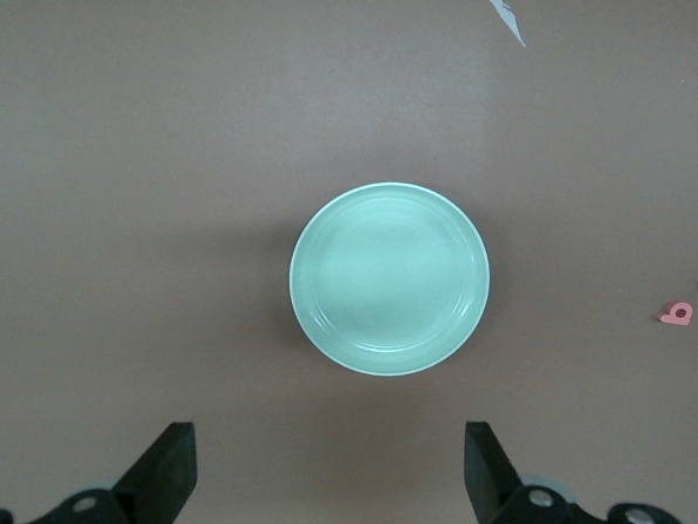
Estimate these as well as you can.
depth from camera for the green plate at column 389, row 194
I need it in inches. Answer: 17.5 in.
Depth check: which is nearer the camera, point column 45, row 273 or point column 485, row 476? Answer: Point column 485, row 476.
Please estimate how far point column 44, row 310 lies from the green plate at column 389, row 194. I need it in inches. Answer: 14.8 in.
Check whether point column 469, row 518 lies at a greater depth than point column 310, row 34. True or false? Answer: True.
How far is point column 204, row 159 from me, looking through this camera in inches? Answer: 17.6 in.
